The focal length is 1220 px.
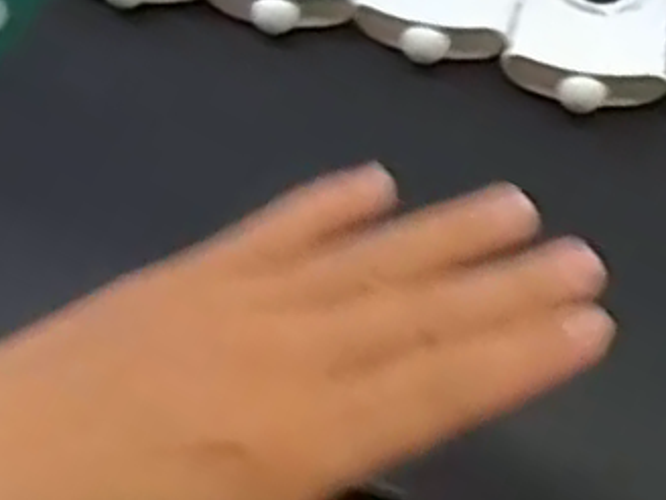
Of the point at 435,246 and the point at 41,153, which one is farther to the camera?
the point at 41,153

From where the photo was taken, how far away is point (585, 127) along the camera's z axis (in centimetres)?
44.0

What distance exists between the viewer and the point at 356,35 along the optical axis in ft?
1.531

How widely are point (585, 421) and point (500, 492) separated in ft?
0.123

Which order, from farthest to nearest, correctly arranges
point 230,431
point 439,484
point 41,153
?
point 41,153 → point 439,484 → point 230,431

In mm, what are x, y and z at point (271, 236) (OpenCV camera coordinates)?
(-15, -3, 295)

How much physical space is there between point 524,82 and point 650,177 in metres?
0.058

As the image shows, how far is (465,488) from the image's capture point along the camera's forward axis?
0.406m

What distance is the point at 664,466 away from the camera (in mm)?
400

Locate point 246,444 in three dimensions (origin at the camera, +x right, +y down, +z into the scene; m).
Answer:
(-0.018, 0.040, 0.255)

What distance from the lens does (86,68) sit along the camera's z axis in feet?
1.536

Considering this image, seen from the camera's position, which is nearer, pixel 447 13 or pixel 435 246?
pixel 435 246

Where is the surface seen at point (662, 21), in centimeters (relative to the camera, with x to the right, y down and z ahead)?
(12.5, -8.6, 45.6)

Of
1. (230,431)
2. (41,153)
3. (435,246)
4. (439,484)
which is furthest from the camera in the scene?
(41,153)

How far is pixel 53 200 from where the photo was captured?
45.1 centimetres

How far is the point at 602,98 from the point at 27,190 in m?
0.210

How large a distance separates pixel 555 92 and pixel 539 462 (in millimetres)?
131

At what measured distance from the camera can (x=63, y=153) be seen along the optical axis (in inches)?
17.93

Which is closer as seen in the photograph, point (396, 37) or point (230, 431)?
point (230, 431)

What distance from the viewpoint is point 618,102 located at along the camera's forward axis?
435mm

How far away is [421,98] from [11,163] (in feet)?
0.500

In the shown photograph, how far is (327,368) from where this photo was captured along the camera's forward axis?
268 millimetres
